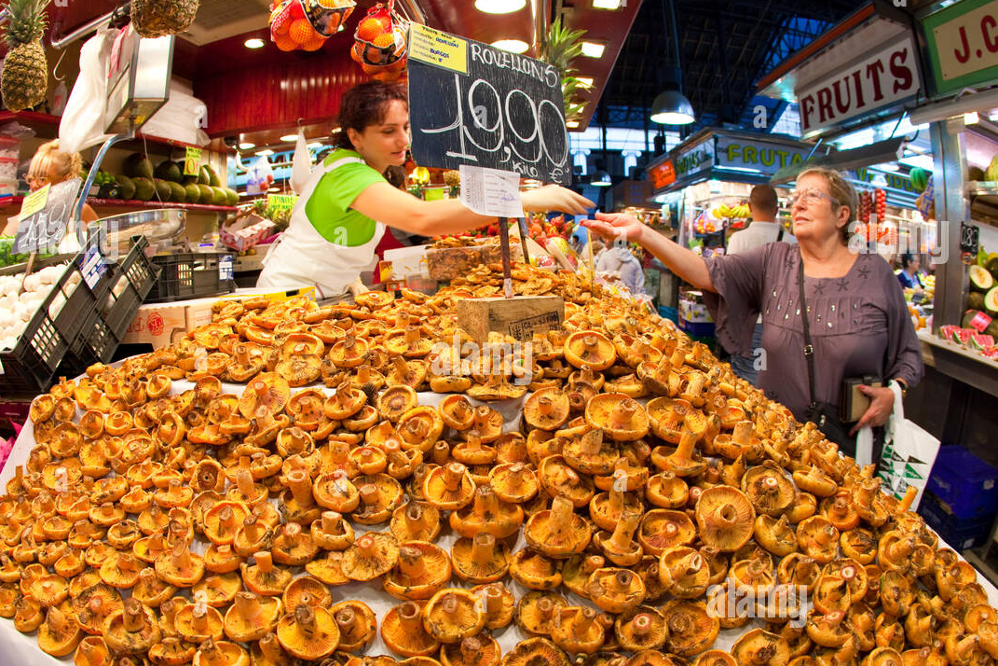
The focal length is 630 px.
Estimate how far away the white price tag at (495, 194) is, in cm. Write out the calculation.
Endpoints: (460, 192), (520, 192)
Actual size ≈ 17.4 cm
Size in the image = 520 - 460 = 60 px
Distance from the camera = focal length × actual size / size in the image = 630 × 17.4 / 60 = 182.7 cm
